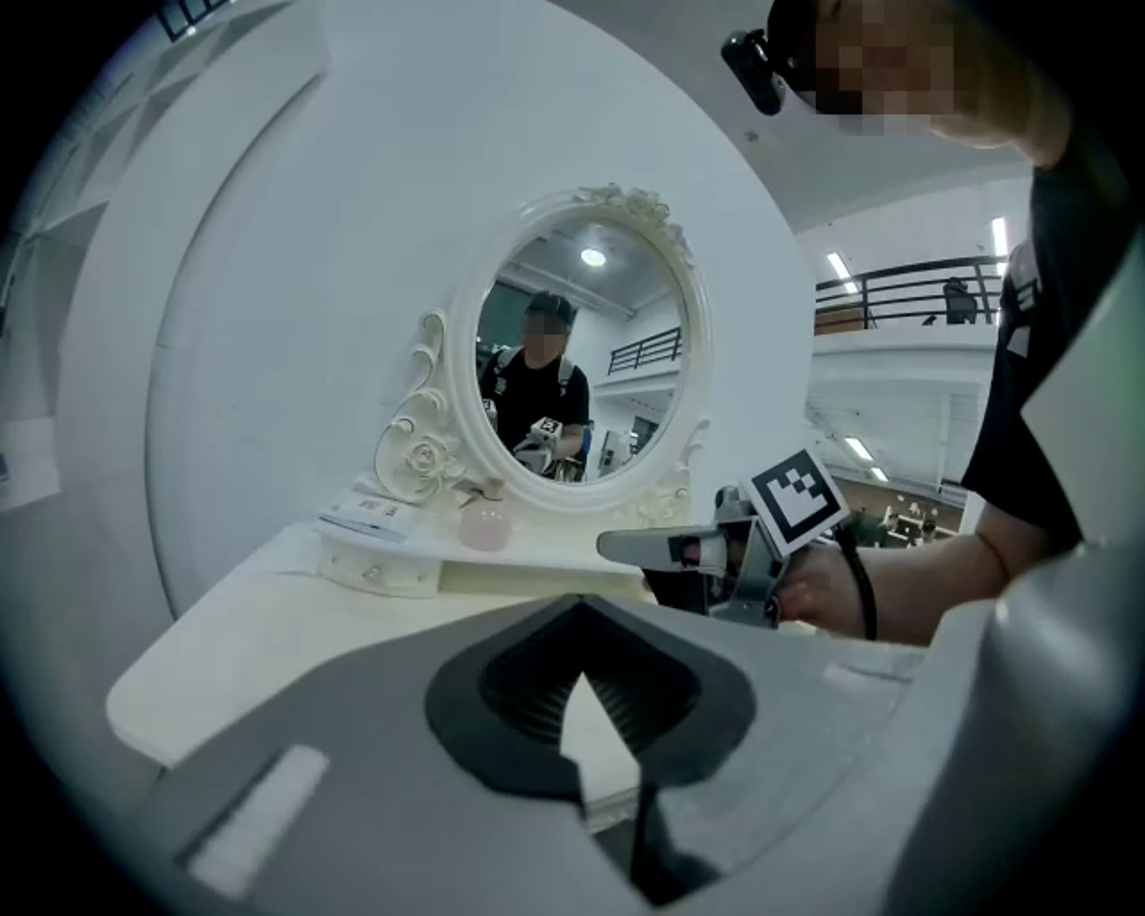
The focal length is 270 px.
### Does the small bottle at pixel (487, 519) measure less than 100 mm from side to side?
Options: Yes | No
Yes

